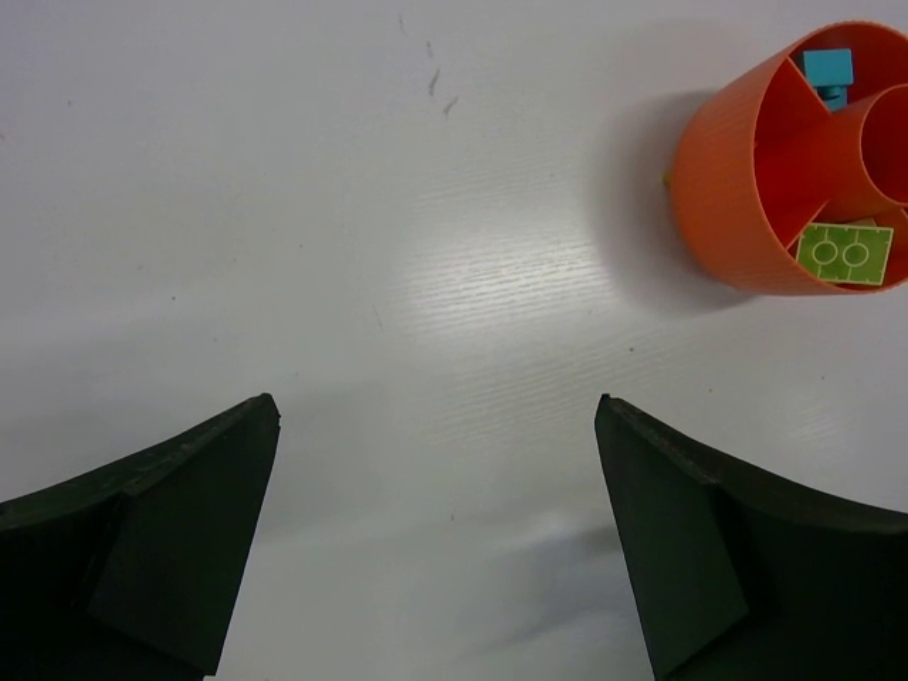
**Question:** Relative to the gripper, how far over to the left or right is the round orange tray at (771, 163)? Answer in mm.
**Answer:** Relative to the jaws, the side-to-side position of the round orange tray at (771, 163) is 194mm to the right.

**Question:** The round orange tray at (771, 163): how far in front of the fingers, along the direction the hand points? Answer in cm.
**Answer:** The forward distance from the fingertips along the tool axis to the round orange tray at (771, 163) is 20.9cm.

